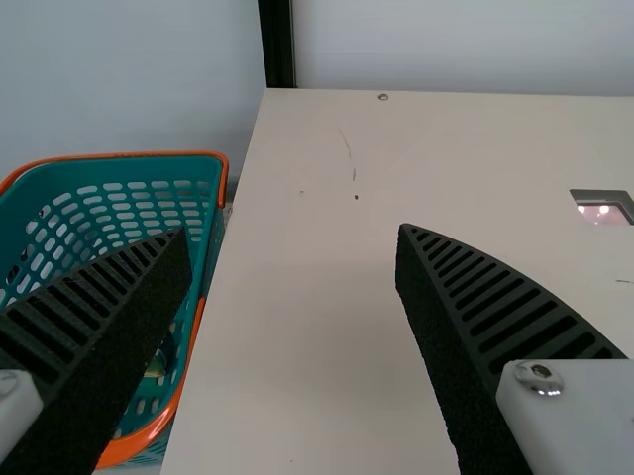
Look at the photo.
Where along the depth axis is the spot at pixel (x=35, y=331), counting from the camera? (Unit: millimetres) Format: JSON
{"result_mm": 82}
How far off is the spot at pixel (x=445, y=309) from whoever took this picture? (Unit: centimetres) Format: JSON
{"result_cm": 9.2}
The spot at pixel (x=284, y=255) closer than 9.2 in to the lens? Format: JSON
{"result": false}
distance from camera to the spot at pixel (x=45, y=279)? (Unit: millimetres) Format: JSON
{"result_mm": 491}
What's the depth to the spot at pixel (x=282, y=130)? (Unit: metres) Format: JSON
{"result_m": 0.490}
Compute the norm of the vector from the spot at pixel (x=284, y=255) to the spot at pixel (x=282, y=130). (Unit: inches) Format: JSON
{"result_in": 7.9}
